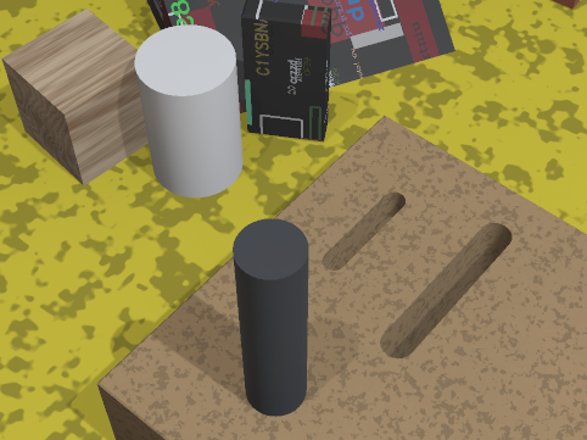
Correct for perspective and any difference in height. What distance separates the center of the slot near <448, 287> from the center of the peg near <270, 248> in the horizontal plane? 6 cm
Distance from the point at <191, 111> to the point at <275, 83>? 4 cm
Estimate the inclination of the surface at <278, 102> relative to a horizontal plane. 90°
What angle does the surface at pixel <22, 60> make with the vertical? 90°
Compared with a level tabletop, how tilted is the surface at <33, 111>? 90°
